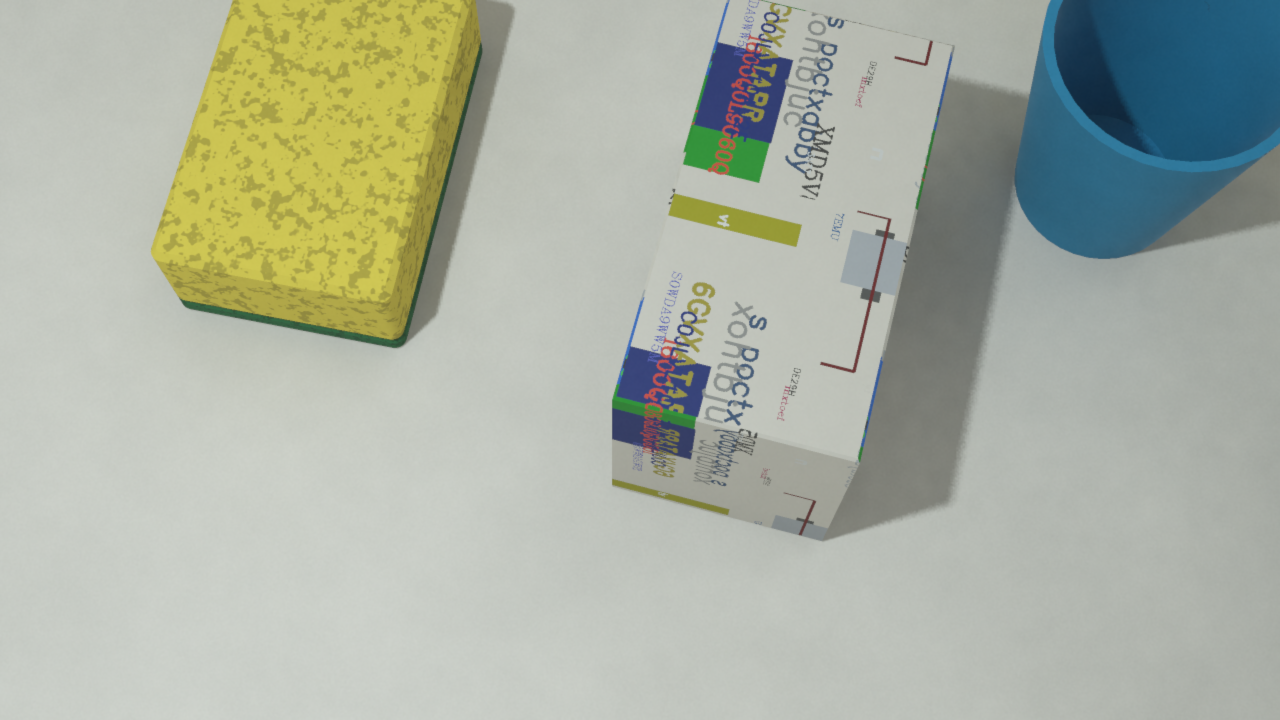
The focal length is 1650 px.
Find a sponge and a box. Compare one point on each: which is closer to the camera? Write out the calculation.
Sponge: pixel (321, 163), depth ≈ 46.7 cm
Box: pixel (778, 268), depth ≈ 41.4 cm
Compare the depths: 41.4 < 46.7
Closer to the camera: box
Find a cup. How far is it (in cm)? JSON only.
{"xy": [1150, 104], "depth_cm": 50.3}
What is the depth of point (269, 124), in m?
0.471
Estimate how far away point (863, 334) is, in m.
0.408
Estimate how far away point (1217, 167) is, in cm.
42.4
